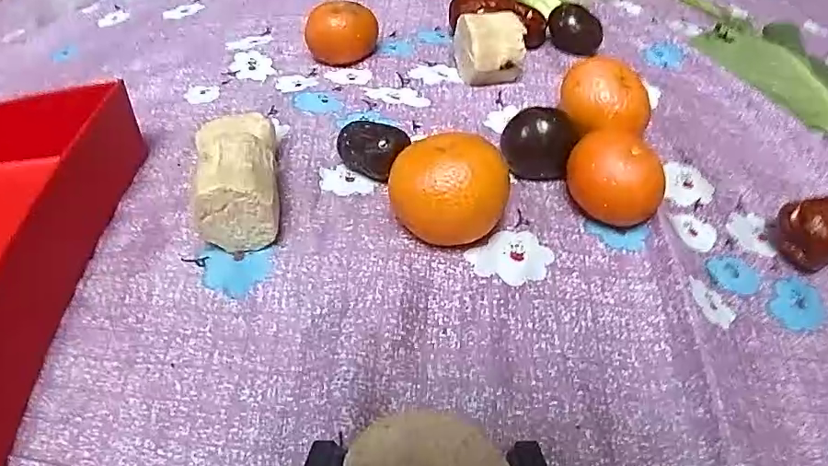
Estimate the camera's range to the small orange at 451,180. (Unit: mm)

155 millimetres

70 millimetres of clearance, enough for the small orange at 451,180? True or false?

True

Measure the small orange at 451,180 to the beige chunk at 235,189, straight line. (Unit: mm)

62 millimetres

